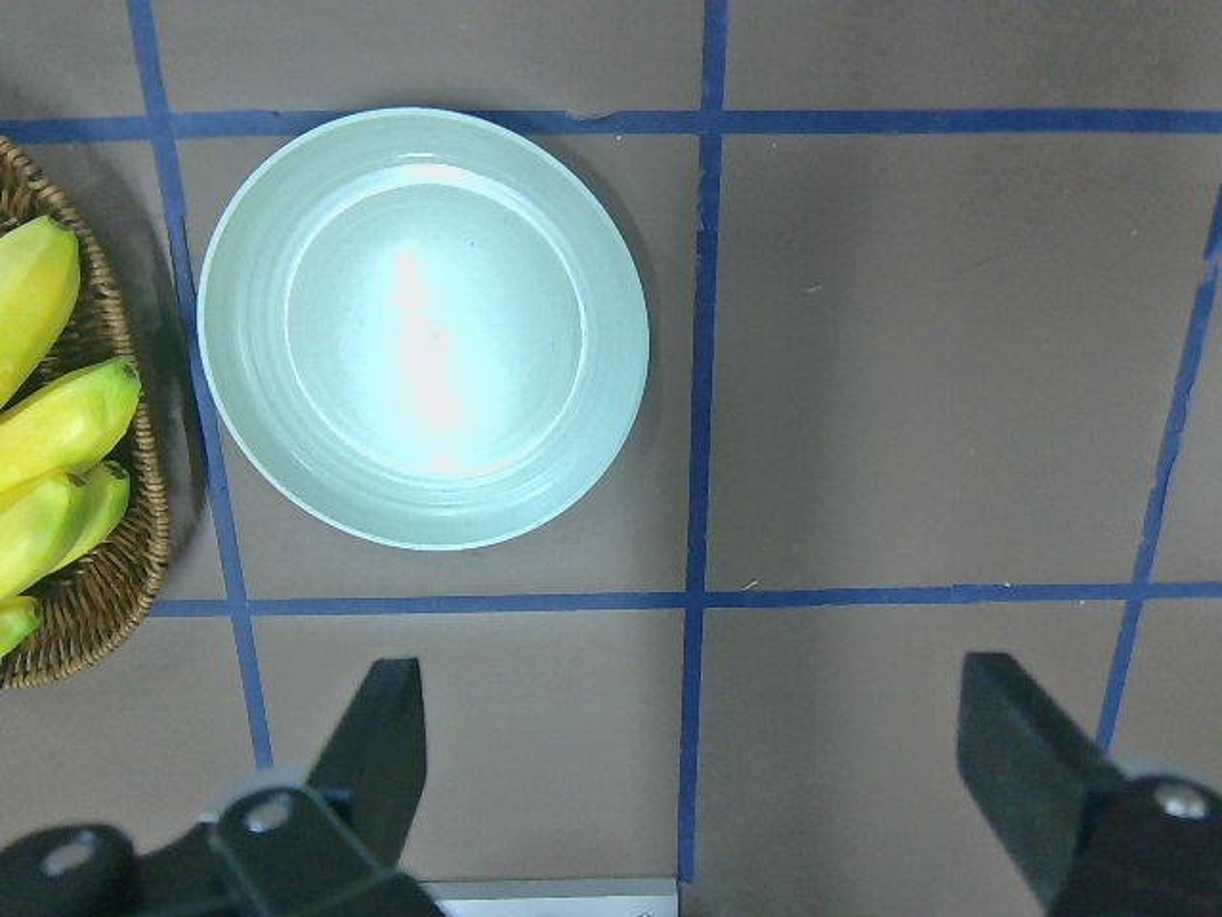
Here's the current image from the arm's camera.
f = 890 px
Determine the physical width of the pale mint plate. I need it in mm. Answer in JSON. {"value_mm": 196}
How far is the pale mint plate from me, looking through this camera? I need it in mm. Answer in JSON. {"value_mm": 411}
